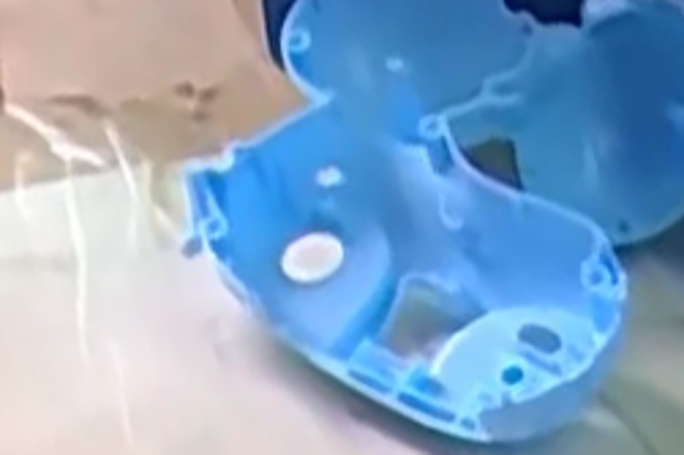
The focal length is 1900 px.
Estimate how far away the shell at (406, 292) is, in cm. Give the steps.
Edges: (193, 170), (603, 375)
Physical size ≈ 11.7 cm
Size in pixels = √((603 - 193)² + (375 - 170)²) = 458 px
Distance = focal length · physical size / size in pixels = 1900 · 11.7 / 458 = 48.5 cm
